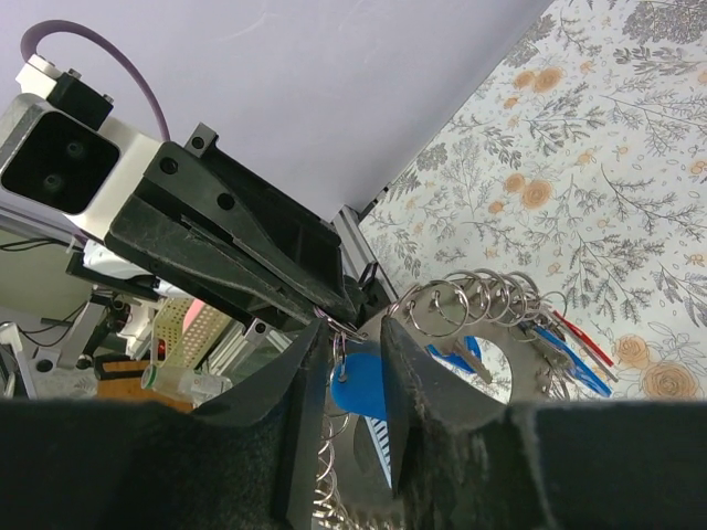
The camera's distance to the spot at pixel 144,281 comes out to five hundred thirty-eight millimetres.
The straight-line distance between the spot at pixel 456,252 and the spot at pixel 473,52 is three hundred seventy-four millimetres.
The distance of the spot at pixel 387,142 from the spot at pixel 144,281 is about four hundred seventy-six millimetres.
